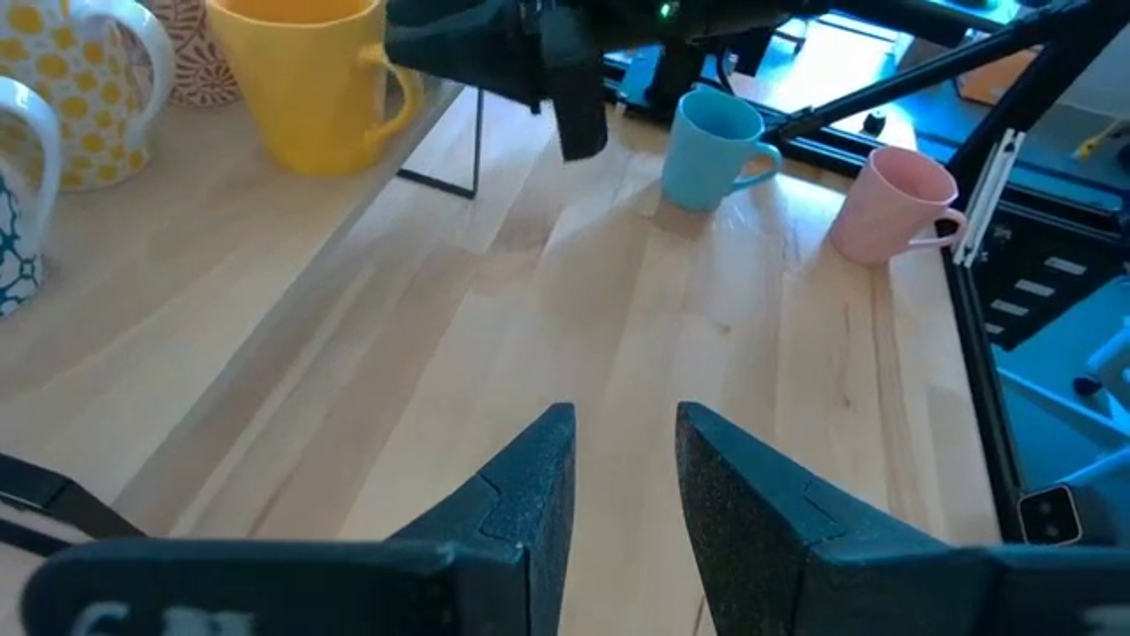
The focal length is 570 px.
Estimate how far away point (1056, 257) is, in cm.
71.1
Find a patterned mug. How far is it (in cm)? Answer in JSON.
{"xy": [25, 227], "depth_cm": 25.3}
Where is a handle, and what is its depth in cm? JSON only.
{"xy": [147, 34], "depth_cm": 26.9}
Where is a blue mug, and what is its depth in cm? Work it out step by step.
Pixel: (708, 113)
Edges: (663, 171), (759, 118)
Apparent size = sqrt((759 - 663)**2 + (171 - 118)**2) = 110 px
True size ~ 10.8 cm
Depth = focal length * true size / apparent size = 570 * 10.8 / 110 = 56.0 cm
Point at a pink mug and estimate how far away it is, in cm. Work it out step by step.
Pixel: (904, 188)
Edges: (877, 149), (903, 251)
Apparent size = sqrt((903 - 877)**2 + (251 - 149)**2) = 105 px
True size ~ 11.1 cm
Depth = focal length * true size / apparent size = 570 * 11.1 / 105 = 60.3 cm
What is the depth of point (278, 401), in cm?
41.6
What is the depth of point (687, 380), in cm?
48.8
